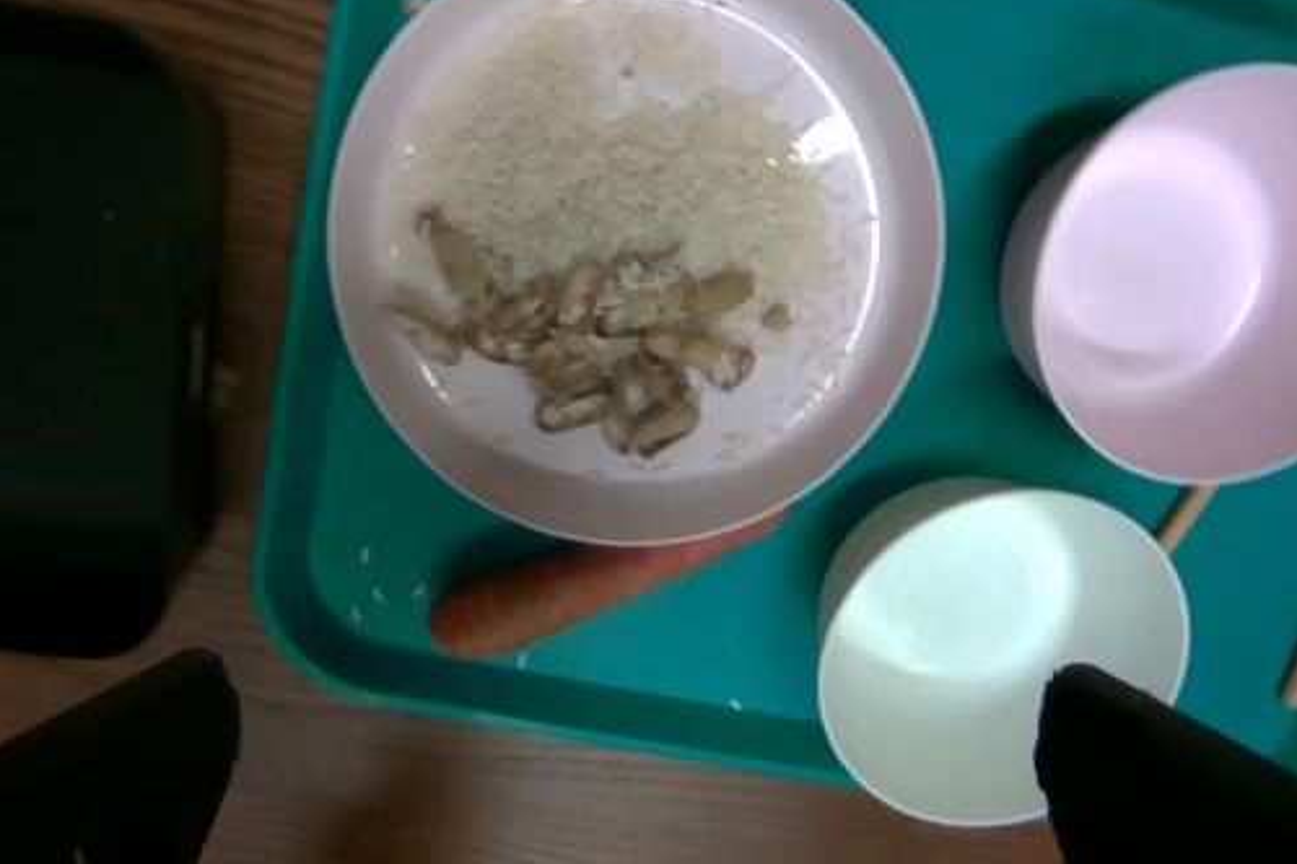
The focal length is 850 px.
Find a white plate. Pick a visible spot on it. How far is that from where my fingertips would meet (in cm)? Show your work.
Where the fingertips would meet: pixel (632, 698), depth ≈ 9.5 cm
White plate: pixel (784, 426), depth ≈ 28.3 cm
Forward = object depth - fingertip depth = 28.3 - 9.5 = 18.8 cm
Right of the fingertips ≈ 4.9 cm
Down from the fingertips ≈ -2.5 cm
Straight-line distance = √(forward² + right² + down²) = √(18.8² + 4.9² + (-2.5)²) = 19.6 cm
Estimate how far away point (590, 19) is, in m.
0.252
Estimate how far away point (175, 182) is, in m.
0.259
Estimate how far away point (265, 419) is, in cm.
28.3
